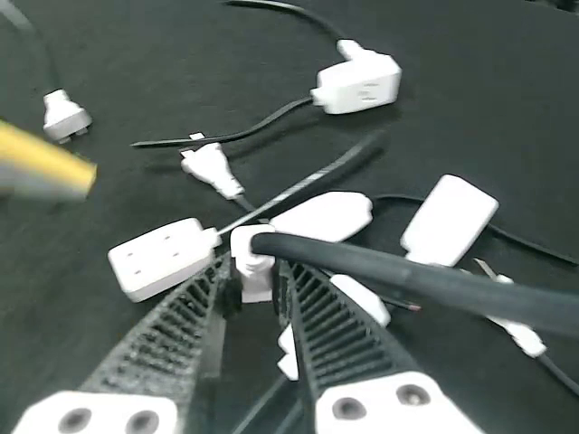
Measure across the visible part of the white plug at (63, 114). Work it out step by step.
Real size ≈ 2.6 cm
Opposite edges: (44, 123), (80, 107)
Size in the image = √((80 − 44)² + (123 − 107)²) = 39 px
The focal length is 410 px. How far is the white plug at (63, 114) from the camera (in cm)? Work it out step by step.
Depth = focal length × real size / size in the image = 410 × 2.6 / 39 = 27.3 cm
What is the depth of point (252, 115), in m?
0.299
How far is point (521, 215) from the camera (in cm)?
25.2
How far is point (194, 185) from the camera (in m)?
0.271
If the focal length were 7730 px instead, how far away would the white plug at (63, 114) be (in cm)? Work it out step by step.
Depth = focal length × real size / size in the image = 7730 × 2.6 / 39 = 515.3 cm
